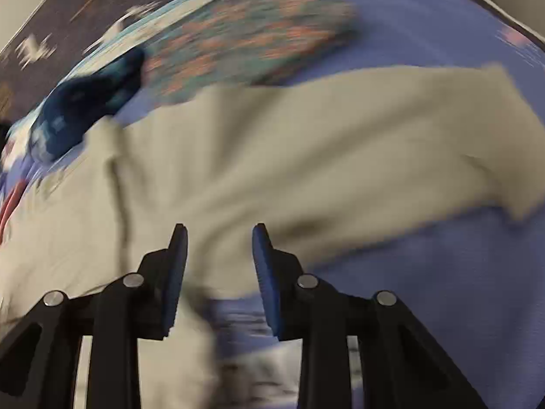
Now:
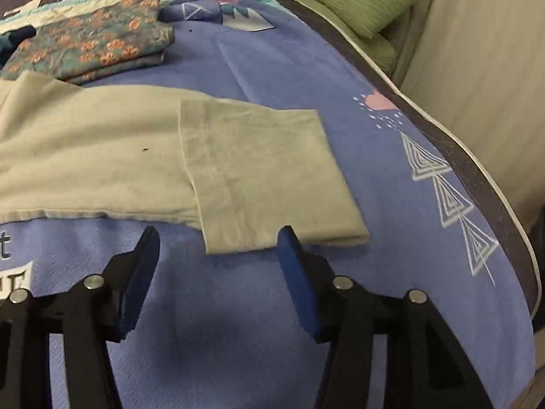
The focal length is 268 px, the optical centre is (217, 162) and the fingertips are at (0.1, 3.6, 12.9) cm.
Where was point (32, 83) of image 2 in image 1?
[229, 96]
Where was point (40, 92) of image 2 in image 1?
[242, 105]
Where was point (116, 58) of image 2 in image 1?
[313, 45]
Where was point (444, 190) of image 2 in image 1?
out of view
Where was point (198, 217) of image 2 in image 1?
[501, 192]
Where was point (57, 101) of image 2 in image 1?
[266, 111]
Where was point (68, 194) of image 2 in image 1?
[371, 217]
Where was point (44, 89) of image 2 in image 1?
[243, 101]
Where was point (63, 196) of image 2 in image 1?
[367, 220]
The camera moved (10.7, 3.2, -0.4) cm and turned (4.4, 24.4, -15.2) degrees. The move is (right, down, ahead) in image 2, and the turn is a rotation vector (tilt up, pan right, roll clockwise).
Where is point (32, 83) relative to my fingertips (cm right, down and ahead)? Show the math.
Match in image 1: (229, 96)
Lens distortion: too large to triangulate
Depth ≈ 20.5 cm
Right of the camera ≈ -17.8 cm
Down from the camera ≈ -7.6 cm
From the fingertips = (right, down, depth) - fingertips = (-17.8, -7.6, 20.5) - (0.1, 3.6, 12.9) = (-17.9, -11.2, 7.6) cm
Would the fingertips close on that exact spot? no
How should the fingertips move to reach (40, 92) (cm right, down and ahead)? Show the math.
Match in image 1: (242, 105)
Lens distortion: too large to triangulate
Depth ≈ 20.7 cm
Right of the camera ≈ -16.7 cm
Down from the camera ≈ -6.7 cm
From the fingertips = (right, down, depth) - fingertips = (-16.7, -6.7, 20.7) - (0.1, 3.6, 12.9) = (-16.8, -10.3, 7.8) cm
Would the fingertips close on that exact spot? no
